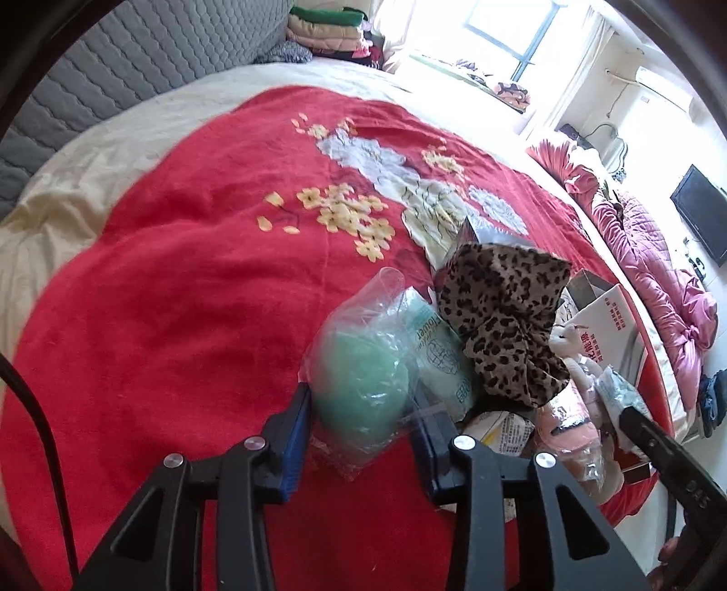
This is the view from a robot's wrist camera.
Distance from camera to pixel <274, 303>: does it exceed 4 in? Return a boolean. True
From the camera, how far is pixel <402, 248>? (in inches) ~9.2 in
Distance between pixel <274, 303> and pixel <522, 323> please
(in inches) ~5.6 in
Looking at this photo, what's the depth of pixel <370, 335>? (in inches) ~4.0 in
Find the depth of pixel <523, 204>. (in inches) ~17.2 in
